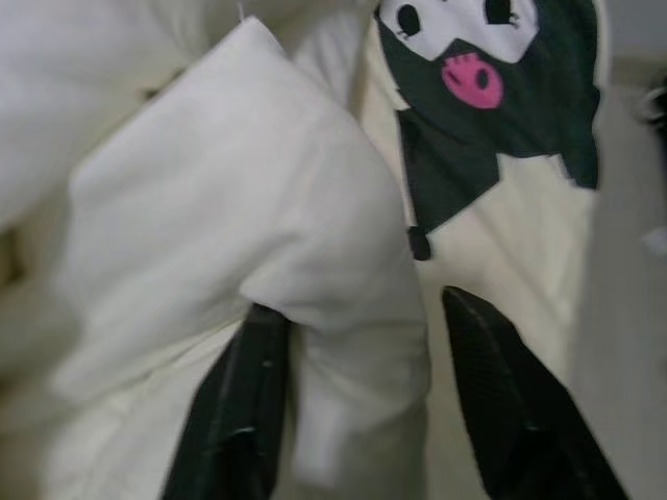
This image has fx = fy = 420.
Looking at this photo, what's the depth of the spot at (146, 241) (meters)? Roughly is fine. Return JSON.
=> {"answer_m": 0.10}
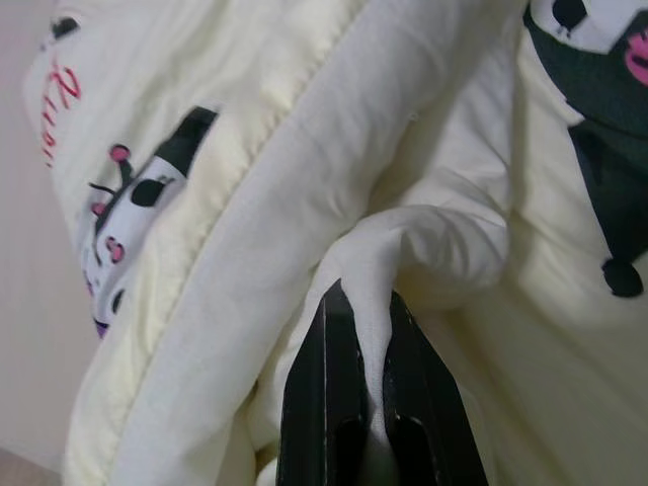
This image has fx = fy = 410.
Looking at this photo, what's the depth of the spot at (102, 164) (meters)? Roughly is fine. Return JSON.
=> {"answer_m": 0.29}
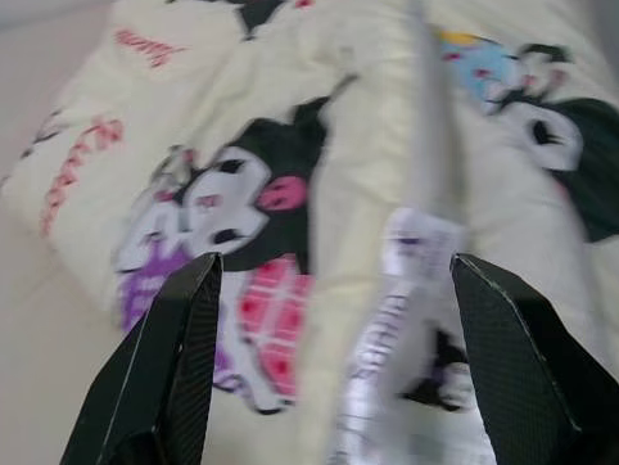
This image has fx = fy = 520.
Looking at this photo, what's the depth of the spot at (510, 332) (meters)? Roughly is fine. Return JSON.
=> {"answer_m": 0.09}
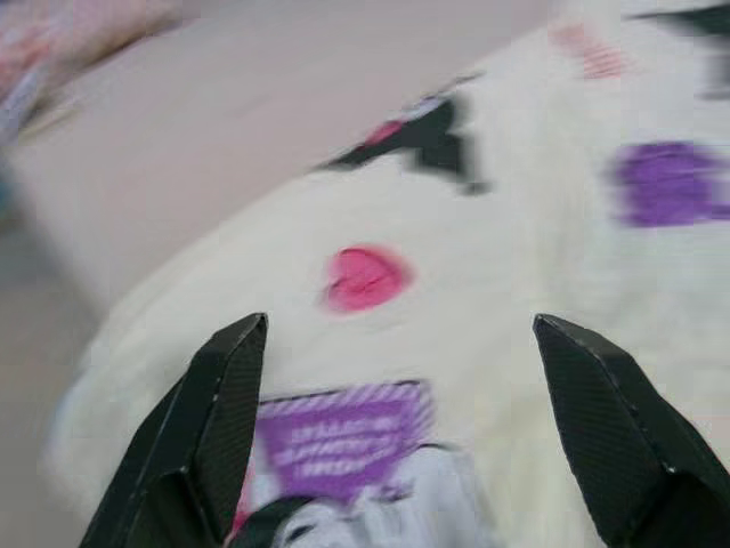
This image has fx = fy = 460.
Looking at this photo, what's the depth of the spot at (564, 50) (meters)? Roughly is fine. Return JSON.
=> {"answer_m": 0.60}
